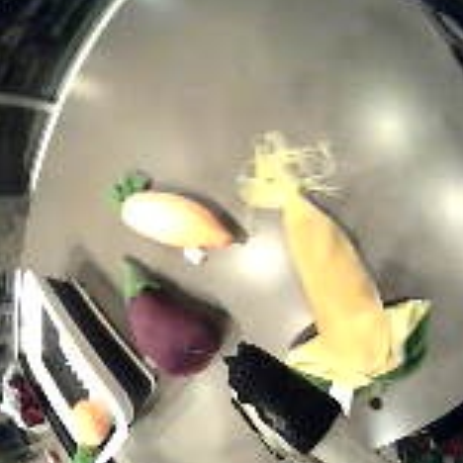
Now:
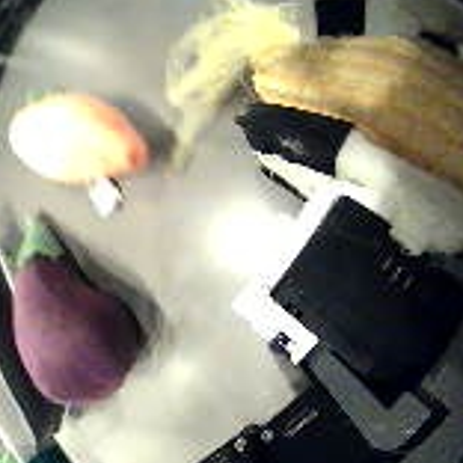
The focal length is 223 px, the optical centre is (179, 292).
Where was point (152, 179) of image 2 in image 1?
[226, 247]
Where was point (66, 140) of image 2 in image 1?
[190, 231]
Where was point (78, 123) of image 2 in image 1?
[198, 223]
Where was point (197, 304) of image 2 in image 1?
[254, 311]
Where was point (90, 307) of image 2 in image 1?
[197, 316]
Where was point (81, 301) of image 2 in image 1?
[191, 313]
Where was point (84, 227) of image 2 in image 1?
[174, 270]
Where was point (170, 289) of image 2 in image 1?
[238, 304]
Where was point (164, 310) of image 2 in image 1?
[235, 316]
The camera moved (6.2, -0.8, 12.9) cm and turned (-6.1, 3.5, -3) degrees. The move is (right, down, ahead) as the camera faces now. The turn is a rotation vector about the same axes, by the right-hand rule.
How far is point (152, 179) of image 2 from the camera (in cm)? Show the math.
In image 1: (226, 247)
Lens distortion: too large to triangulate
Estimated depth ≈ 13.4 cm
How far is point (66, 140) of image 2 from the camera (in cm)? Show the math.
In image 1: (190, 231)
Lens distortion: too large to triangulate
Estimated depth ≈ 9.8 cm
